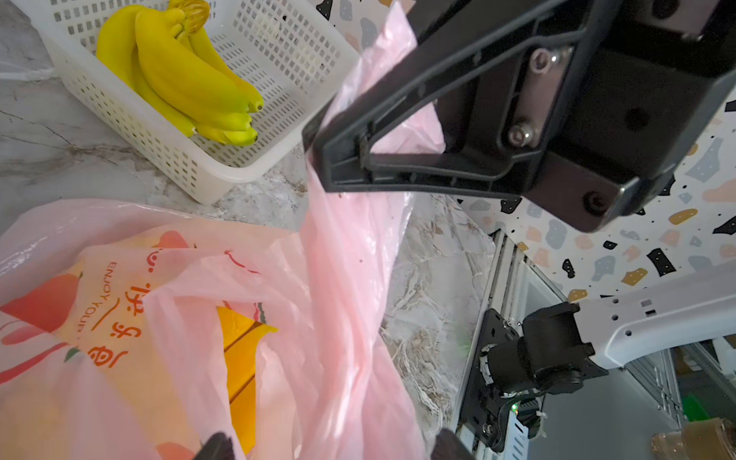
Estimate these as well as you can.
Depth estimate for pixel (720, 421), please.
26.2 inches
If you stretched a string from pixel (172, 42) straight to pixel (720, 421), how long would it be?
39.1 inches
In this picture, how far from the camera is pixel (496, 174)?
4.9 inches
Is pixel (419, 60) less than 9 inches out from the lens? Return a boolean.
True
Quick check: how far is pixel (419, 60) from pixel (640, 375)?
39.3 inches
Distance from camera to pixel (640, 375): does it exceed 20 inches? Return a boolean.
True
